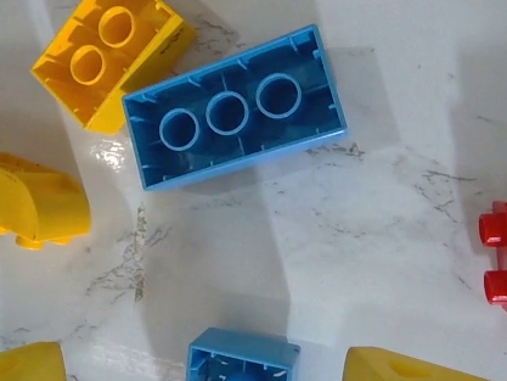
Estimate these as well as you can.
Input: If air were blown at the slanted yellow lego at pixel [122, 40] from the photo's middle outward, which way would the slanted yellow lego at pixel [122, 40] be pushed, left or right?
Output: left
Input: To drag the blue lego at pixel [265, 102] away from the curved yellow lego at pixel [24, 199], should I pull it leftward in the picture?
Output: no
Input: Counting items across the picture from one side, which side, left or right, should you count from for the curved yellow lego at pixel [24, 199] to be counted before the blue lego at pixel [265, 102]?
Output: left
